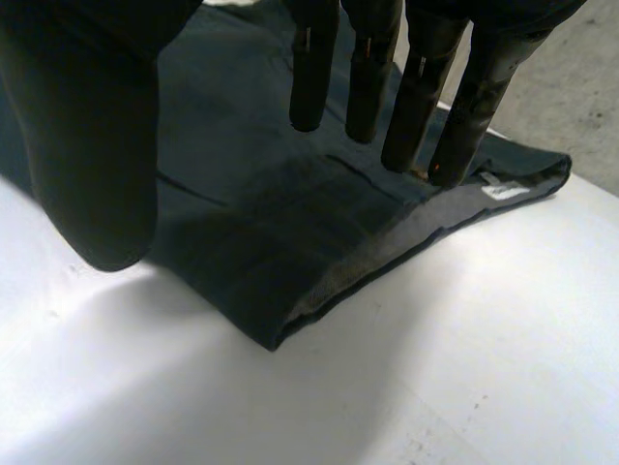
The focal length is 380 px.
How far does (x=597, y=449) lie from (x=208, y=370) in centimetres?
14.9

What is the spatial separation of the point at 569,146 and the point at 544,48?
13.9cm

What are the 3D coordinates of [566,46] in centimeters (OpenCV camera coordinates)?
(34.8, -24.3, 50.4)

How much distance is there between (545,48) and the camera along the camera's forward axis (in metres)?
0.518

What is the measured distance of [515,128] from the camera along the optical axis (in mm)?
565

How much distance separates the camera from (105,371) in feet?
0.384

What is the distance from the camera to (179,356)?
0.127m

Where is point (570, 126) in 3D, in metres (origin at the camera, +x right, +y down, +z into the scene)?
(0.366, -0.142, 0.523)

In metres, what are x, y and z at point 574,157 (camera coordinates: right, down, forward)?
(0.376, -0.100, 0.527)

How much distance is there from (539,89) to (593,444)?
1.730 feet

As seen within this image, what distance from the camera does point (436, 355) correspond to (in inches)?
6.23

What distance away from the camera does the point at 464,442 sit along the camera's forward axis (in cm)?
13.2

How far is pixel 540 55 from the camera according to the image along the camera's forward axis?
52.4 centimetres

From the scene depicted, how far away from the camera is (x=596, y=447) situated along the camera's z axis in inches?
5.69

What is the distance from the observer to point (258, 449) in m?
0.112

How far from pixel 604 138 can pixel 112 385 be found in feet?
2.044

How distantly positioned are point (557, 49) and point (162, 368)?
0.619 metres
